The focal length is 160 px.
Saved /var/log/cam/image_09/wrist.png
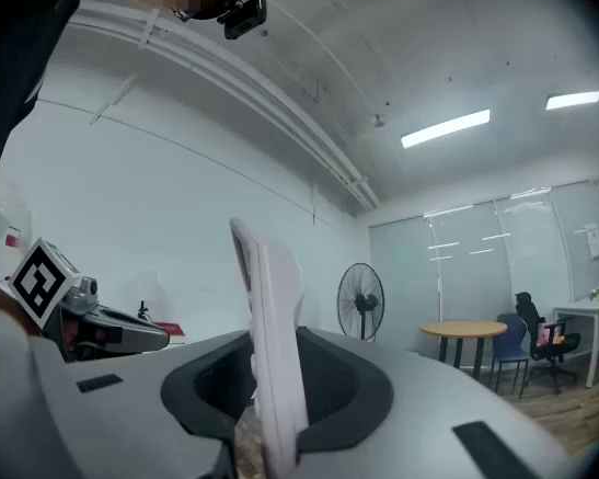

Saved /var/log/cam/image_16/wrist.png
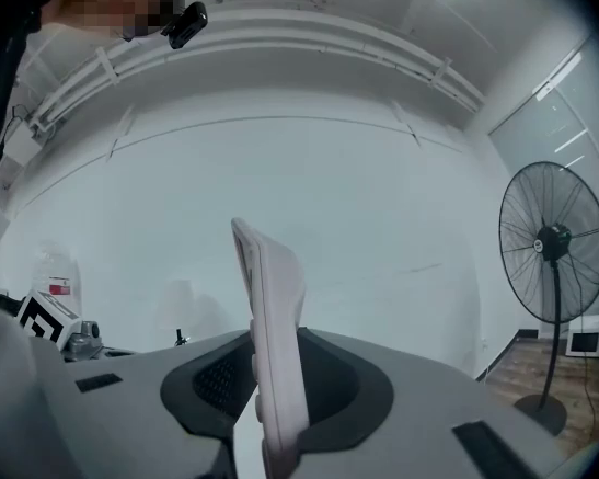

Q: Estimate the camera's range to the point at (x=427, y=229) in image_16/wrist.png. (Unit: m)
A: 0.9 m
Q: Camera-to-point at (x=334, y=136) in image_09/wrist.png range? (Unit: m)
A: 2.3 m
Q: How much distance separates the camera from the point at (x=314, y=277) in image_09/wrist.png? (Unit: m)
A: 2.0 m
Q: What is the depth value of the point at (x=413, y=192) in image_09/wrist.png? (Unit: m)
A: 2.5 m
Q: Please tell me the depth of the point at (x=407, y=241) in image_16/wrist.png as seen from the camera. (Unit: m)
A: 0.8 m
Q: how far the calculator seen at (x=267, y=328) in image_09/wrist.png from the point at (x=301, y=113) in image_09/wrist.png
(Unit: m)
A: 1.8 m
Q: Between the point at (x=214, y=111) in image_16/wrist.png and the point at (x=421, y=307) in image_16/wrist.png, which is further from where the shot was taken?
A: The point at (x=214, y=111) in image_16/wrist.png
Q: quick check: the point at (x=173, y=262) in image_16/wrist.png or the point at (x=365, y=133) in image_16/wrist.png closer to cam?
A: The point at (x=173, y=262) in image_16/wrist.png
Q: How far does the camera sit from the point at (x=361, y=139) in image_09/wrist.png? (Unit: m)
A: 2.4 m
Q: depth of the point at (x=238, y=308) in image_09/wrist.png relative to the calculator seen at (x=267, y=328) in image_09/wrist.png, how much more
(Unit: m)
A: 1.1 m
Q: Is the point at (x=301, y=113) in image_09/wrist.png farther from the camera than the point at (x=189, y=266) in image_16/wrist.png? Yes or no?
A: Yes
